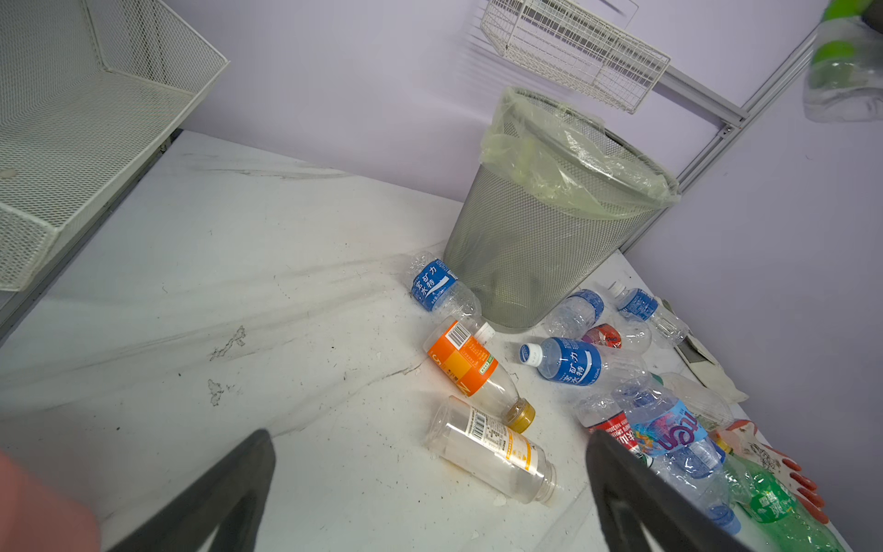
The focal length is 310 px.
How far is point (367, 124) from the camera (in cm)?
63.8
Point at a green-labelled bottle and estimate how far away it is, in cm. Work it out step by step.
Location: (761, 495)
Opposite edges: (761, 527), (793, 496)
Size in the image = √((793 − 761)² + (527 − 496)²) = 45 px
True size ≈ 5.9 cm
Distance = focal length × true size ÷ size in the image = 310 × 5.9 ÷ 45 = 40.6 cm
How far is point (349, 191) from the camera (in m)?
0.629
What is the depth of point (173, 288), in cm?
37.0
